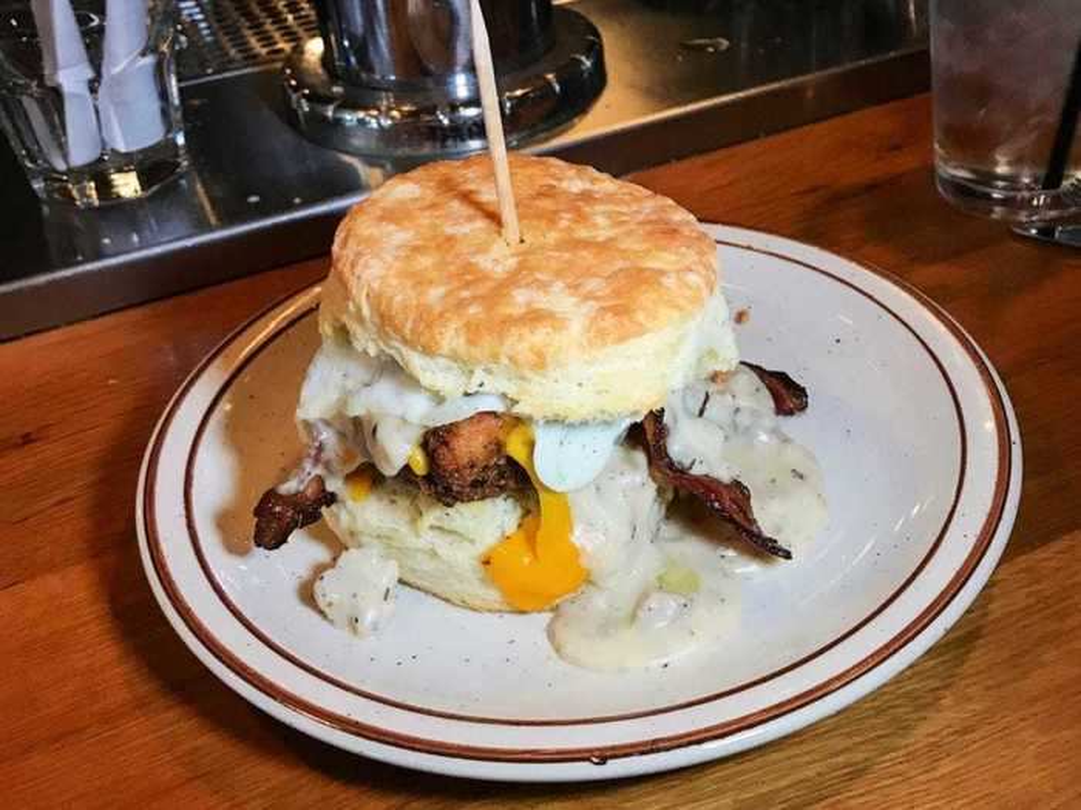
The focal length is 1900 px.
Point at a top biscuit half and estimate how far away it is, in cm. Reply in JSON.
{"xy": [536, 293], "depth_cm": 49.5}
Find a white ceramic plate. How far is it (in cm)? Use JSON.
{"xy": [502, 671], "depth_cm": 49.8}
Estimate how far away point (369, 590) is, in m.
0.51
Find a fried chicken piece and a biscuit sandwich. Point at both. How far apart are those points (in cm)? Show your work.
Fried chicken piece: pixel (468, 460), depth ≈ 50.5 cm
Biscuit sandwich: pixel (524, 397), depth ≈ 49.1 cm
Offset in the image plane ≈ 2.2 cm
Depth offset = 50.5 - 49.1 = 1.4 cm
Distance = √(offset in the image plane² + depth offset²) = √(2.2² + 1.4²) = 2.6 cm
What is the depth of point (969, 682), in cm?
50.3
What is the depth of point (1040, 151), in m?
0.66
